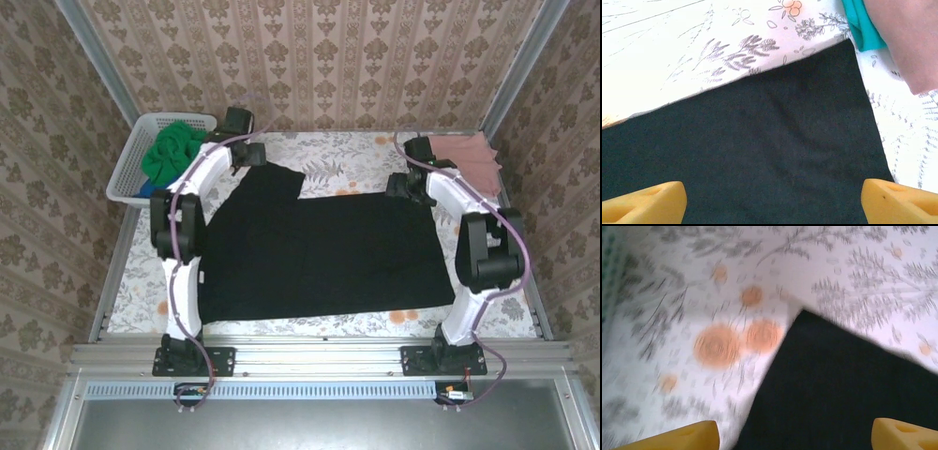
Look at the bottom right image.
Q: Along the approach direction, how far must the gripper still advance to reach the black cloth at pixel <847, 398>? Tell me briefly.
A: 8.8 cm forward.
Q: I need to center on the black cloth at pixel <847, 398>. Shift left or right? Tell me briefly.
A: Confirmed: right.
